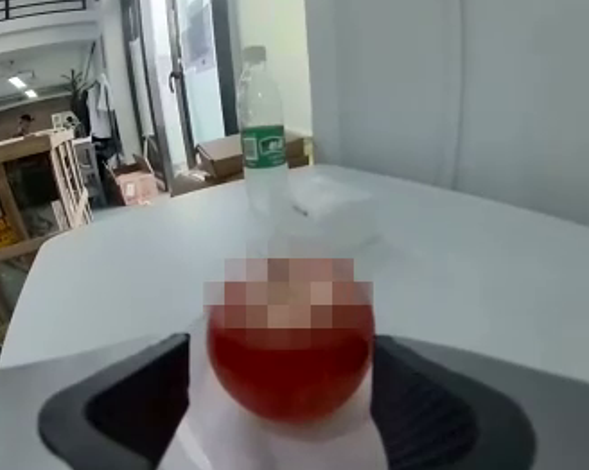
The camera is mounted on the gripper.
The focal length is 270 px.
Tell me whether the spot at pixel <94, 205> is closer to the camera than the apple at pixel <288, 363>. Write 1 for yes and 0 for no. 0
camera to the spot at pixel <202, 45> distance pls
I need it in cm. 149.3 centimeters
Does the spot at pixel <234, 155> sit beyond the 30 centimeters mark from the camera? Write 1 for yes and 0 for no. 1
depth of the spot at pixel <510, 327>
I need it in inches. 6.8 inches
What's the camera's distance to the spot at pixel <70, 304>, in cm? 21.5 centimeters
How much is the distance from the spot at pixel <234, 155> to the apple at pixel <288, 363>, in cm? 59.1 centimeters
